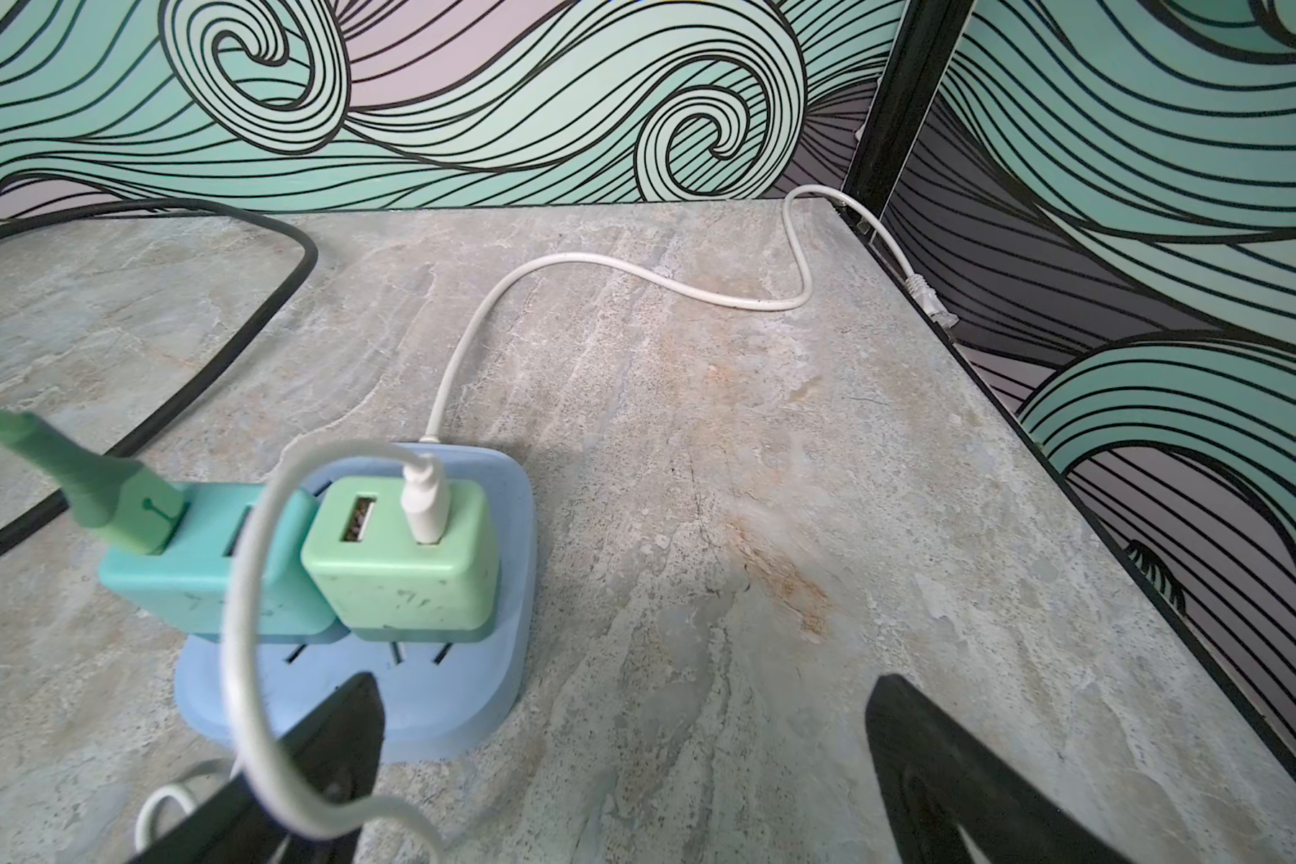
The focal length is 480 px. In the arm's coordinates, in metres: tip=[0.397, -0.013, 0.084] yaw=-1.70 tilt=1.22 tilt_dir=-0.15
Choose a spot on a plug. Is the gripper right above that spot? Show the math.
Plug: at (405, 589)
Where the gripper would land: (604, 783)
Gap right in the image ~ -0.056 m
Gap up in the image ~ 0.030 m
Image right, in the arm's axes = (cos(yaw), sin(yaw)) = (cos(-1.70), sin(-1.70)) = (-0.129, -0.992)
Image up, in the arm's axes = (-sin(yaw), cos(yaw)) = (0.992, -0.129)
Move = gap right * image right + gap up * image up = -0.056 * (-0.129, -0.992) + 0.030 * (0.992, -0.129) = (0.037, 0.052) m
Goal = tip + move = (0.397, -0.013) + (0.037, 0.052) = (0.434, 0.039) m
Length of the move = sqrt(0.037**2 + 0.052**2) = 0.064 m
Lined up (within 0.02 m)? 0.064 >= 0.02, so no
